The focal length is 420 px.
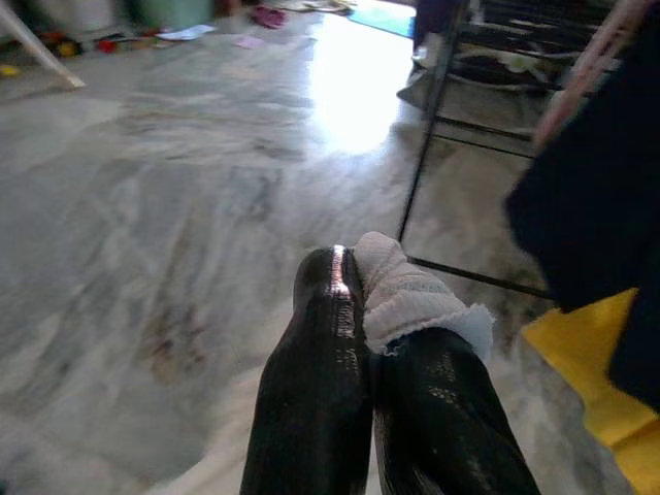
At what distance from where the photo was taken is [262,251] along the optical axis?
1.065m

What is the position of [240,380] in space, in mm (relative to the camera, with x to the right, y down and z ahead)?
(-186, 265, 833)

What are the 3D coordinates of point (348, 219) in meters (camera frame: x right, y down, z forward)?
(0.040, -0.080, 1.187)

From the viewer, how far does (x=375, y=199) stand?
1262mm

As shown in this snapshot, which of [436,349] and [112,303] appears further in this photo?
[112,303]

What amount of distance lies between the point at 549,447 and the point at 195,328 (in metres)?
0.758

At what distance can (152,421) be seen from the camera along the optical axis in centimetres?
76.8

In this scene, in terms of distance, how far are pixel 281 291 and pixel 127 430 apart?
41.2 centimetres

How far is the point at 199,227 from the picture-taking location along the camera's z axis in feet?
3.591

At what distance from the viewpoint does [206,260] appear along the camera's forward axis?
1.024 m

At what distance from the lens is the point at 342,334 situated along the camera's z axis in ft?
0.200

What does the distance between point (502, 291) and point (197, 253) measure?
77.8 centimetres

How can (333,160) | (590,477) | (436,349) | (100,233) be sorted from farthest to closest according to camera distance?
1. (333,160)
2. (100,233)
3. (590,477)
4. (436,349)

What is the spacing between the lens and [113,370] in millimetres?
821

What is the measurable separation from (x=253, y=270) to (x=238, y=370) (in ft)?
0.854

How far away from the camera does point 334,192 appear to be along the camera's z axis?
126.2cm

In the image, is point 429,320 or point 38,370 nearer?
point 429,320

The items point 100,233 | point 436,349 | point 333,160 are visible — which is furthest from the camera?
point 333,160

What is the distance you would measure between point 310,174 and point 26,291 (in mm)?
791

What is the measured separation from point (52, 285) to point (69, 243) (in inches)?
4.85

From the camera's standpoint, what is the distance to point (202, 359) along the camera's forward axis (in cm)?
85.2

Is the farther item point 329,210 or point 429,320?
point 329,210

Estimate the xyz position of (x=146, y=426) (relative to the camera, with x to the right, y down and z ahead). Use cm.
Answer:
(-34.2, 32.7, 76.0)
